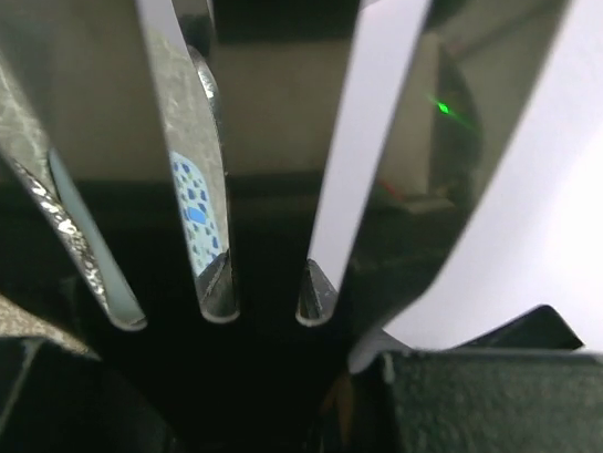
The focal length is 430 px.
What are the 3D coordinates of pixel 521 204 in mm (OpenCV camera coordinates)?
(387, -39, 770)

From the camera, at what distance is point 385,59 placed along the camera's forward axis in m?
0.85

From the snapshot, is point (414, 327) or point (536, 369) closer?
point (536, 369)

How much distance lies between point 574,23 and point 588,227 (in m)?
0.36

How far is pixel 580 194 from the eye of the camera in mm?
722

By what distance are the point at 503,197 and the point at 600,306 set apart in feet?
0.75

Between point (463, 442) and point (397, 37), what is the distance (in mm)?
916

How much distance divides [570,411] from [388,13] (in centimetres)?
93.7

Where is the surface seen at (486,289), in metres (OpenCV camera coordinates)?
(0.329, 0.112, 0.782)

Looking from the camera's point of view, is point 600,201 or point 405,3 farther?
point 405,3

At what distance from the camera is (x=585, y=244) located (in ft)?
2.33

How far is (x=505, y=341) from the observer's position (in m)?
0.18

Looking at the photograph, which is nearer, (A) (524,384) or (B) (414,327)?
(A) (524,384)

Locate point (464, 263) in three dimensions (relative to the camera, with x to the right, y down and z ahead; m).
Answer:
(0.294, 0.066, 0.794)

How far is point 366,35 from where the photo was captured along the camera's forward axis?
0.86m

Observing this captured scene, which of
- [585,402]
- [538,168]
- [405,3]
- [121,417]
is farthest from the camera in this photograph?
[405,3]

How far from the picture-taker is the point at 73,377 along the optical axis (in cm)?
4.3

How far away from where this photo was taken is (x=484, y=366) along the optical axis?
34 millimetres

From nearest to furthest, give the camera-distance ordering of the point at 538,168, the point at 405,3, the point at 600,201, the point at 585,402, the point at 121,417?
the point at 585,402
the point at 121,417
the point at 600,201
the point at 538,168
the point at 405,3

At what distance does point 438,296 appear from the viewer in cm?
80.5

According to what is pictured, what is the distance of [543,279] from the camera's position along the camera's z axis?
2.483 feet

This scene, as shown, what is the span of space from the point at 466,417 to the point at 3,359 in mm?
35
